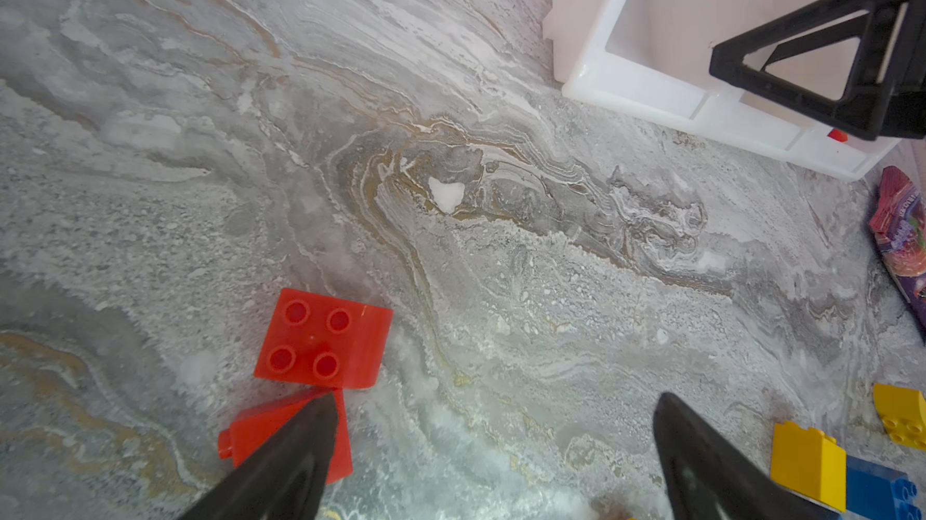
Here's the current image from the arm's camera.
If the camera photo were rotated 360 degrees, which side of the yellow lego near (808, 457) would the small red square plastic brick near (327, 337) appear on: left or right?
Left
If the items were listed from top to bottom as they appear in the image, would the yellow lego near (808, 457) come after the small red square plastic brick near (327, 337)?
Yes
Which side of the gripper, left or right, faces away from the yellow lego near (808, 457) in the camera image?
Left
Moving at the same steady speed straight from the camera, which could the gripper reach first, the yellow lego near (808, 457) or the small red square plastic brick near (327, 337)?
The small red square plastic brick
